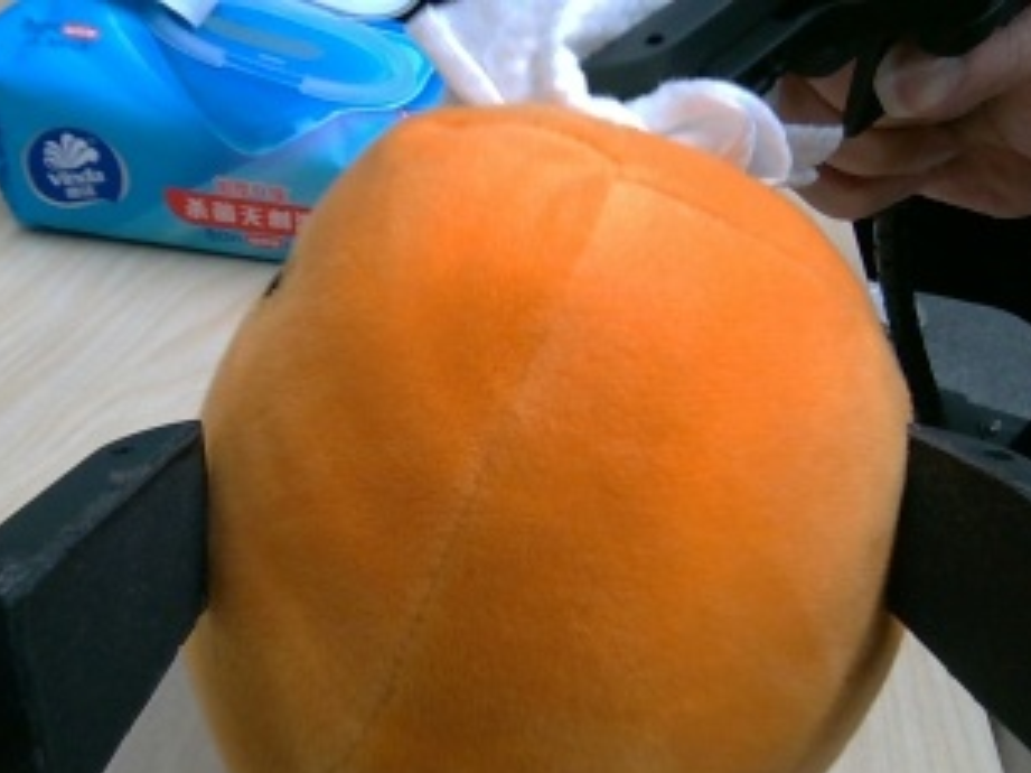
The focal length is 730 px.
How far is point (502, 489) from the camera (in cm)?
7.0
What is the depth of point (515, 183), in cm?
7.6
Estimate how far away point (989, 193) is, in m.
0.204
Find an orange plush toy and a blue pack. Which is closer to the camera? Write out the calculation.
Orange plush toy: at (559, 404), depth ~ 7.0 cm
Blue pack: at (166, 132), depth ~ 24.5 cm
Compare the depths: 7.0 < 24.5
Closer: orange plush toy
